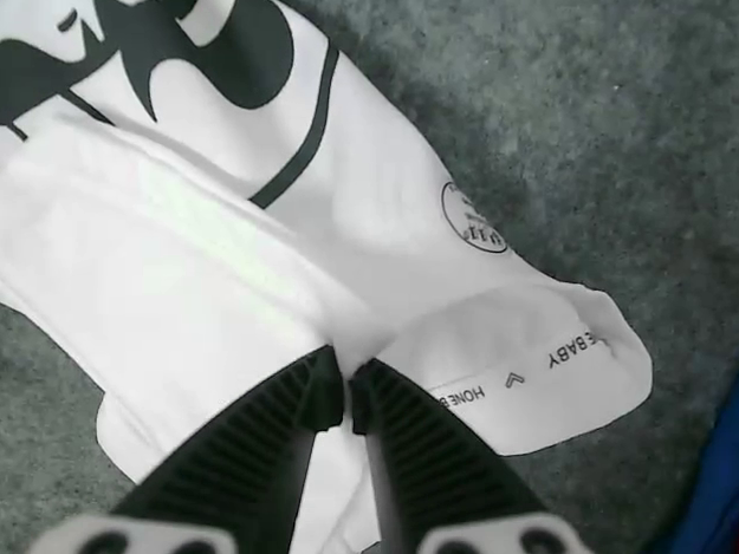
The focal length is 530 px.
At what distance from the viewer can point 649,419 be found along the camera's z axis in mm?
198

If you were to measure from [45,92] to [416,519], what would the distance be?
14.4 centimetres

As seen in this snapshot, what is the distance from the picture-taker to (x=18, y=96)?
146mm

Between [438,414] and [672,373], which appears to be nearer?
[438,414]

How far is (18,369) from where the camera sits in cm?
18.3

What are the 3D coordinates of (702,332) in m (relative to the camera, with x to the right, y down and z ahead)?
(0.119, 0.020, 0.188)

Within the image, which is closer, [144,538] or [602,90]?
[144,538]

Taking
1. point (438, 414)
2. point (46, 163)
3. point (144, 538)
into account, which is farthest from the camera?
point (46, 163)

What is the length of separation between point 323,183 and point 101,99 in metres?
0.064

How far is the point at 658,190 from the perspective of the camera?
173 mm

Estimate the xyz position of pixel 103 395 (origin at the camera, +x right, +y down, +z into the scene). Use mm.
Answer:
(-92, 41, 187)

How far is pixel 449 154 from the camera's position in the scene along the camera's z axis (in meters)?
0.168

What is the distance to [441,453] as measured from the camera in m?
0.097

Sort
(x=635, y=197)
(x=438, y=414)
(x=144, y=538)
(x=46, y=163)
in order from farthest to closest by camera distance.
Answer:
(x=635, y=197)
(x=46, y=163)
(x=438, y=414)
(x=144, y=538)

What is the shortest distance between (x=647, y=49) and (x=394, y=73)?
7.7cm

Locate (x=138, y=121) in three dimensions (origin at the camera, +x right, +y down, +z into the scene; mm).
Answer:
(-62, -42, 146)

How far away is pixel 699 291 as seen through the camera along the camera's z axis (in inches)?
7.23

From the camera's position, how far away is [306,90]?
5.73 inches

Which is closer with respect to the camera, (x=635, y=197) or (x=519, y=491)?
(x=519, y=491)

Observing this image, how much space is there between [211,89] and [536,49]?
0.095 meters

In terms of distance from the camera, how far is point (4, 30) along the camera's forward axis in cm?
14.8

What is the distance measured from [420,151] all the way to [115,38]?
0.293 feet

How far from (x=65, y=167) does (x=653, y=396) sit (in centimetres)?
20.6
